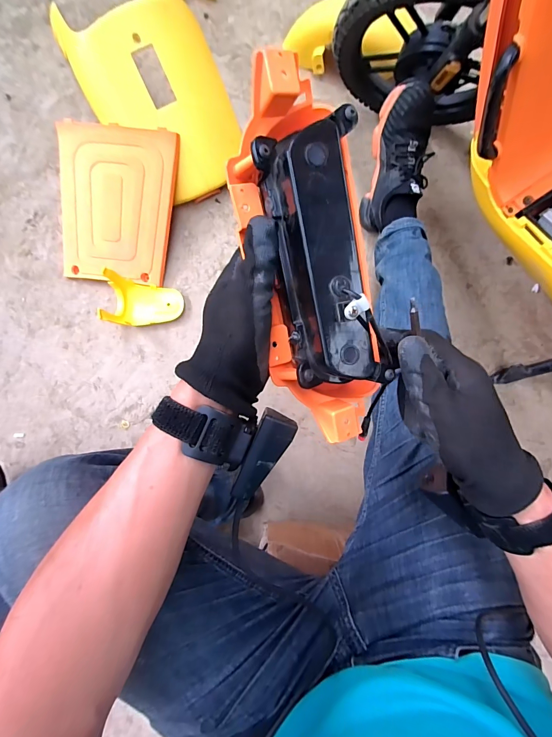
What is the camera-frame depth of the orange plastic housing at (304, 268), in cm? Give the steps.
Opposite edges: (284, 51), (329, 443)
True size parallel to the image plane ≈ 30.3 cm
Apparent size = √((329 − 284)² + (443 − 51)²) = 395 px
Focal length ≈ 330 px
Depth = focal length × true size ÷ apparent size = 330 × 30.3 ÷ 395 = 25.3 cm
